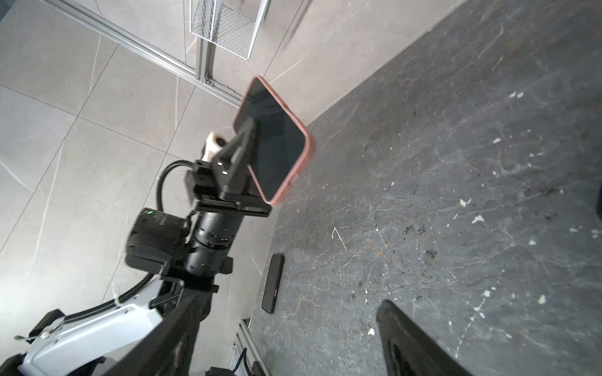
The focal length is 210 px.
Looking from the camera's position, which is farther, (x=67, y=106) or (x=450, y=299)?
(x=67, y=106)

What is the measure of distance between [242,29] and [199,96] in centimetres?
37.7

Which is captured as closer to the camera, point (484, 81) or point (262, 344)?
point (484, 81)

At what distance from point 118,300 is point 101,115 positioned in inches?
24.39

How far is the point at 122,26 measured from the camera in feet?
2.22

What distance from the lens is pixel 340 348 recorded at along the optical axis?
34.2 cm

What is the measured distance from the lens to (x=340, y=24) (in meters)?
0.47

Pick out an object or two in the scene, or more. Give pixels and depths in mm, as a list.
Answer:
- dark slab (273, 283): 611 mm

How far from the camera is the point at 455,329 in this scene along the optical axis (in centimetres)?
22.2

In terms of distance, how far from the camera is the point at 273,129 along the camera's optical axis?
20.9 centimetres

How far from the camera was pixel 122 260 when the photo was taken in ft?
2.11

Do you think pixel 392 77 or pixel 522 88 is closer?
pixel 522 88

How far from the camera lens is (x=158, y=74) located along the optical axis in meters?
0.74

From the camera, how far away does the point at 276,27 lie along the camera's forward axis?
1.747 feet

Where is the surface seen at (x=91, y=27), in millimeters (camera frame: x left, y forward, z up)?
(625, 671, 483)

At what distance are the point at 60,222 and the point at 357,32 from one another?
0.91 metres

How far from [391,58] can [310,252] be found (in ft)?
1.52

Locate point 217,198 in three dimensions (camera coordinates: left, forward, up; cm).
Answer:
(8.0, 23.9, -1.1)
